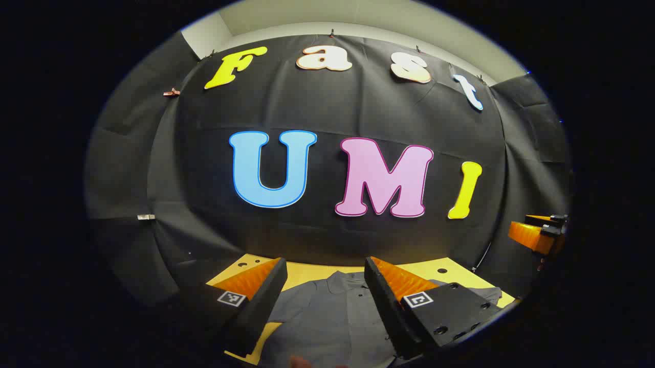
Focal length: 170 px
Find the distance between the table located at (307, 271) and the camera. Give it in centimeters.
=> 61.3 cm.
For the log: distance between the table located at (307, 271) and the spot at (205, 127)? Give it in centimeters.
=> Straight line: 84.0 cm.
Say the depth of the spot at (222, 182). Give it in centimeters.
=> Maybe 56.5 cm.
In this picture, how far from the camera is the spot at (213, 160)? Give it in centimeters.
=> 54.6 cm.
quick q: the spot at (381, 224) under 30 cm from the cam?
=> Nope
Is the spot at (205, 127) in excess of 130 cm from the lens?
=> Nope
